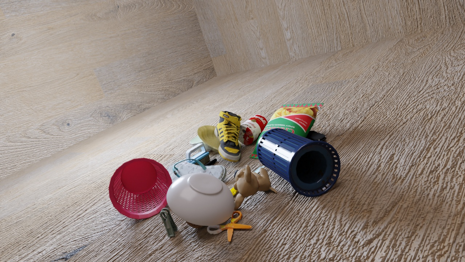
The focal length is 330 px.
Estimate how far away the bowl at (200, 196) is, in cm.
84.6
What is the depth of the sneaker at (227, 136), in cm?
125.3
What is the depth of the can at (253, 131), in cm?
135.2
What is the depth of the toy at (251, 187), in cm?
90.7
